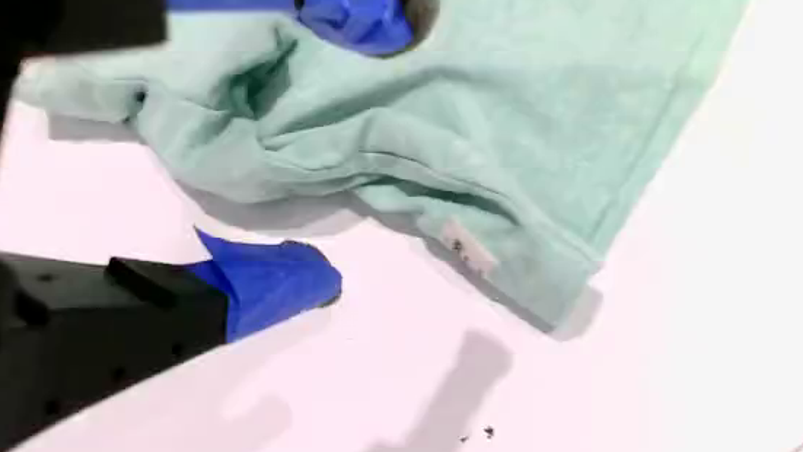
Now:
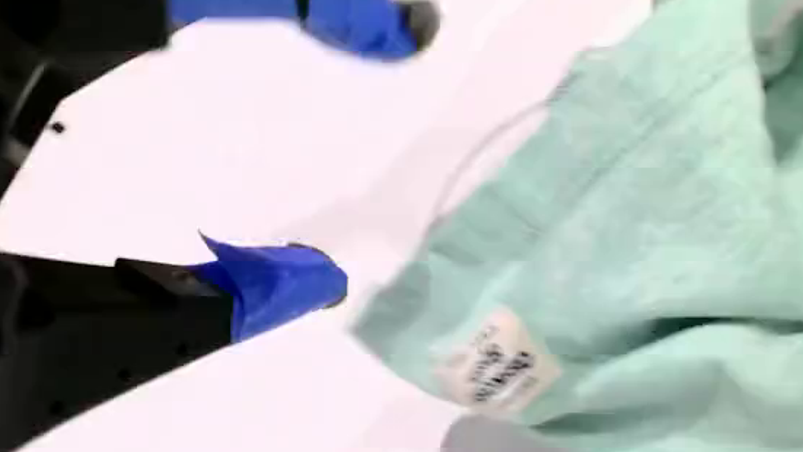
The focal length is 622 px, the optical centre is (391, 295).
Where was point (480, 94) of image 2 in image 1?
out of view
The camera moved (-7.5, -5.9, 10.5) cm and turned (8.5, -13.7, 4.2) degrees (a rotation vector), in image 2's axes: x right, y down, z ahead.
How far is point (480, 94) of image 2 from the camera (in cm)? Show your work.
Match in image 1: out of view, so can't triangulate
Depth by eye ≈ 22.0 cm
